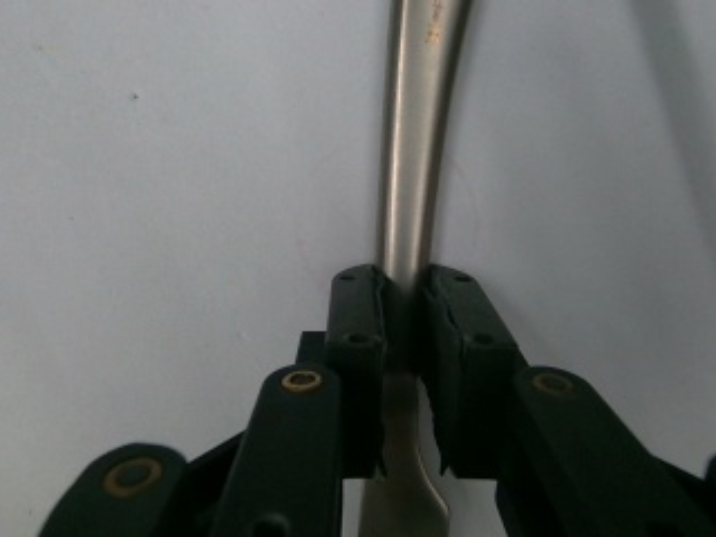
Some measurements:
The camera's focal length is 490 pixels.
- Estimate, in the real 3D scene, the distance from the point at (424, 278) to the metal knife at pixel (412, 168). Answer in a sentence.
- Between the point at (424, 278) and the metal knife at pixel (412, 168), the distance is 2.0 cm.
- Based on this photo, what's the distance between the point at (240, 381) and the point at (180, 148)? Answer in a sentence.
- The Euclidean distance from the point at (240, 381) to the point at (180, 148) measures 5.3 cm.
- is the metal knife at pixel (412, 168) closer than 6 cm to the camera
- no
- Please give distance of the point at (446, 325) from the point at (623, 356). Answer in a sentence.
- Measured in 3D, the distance from the point at (446, 325) to the point at (623, 356) is 5.8 cm.
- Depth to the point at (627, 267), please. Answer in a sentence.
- In camera coordinates, the point at (627, 267) has a depth of 10.7 cm.
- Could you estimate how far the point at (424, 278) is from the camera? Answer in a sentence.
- From where the picture was taken, the point at (424, 278) is about 8.8 cm away.
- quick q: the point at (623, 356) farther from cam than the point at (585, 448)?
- yes
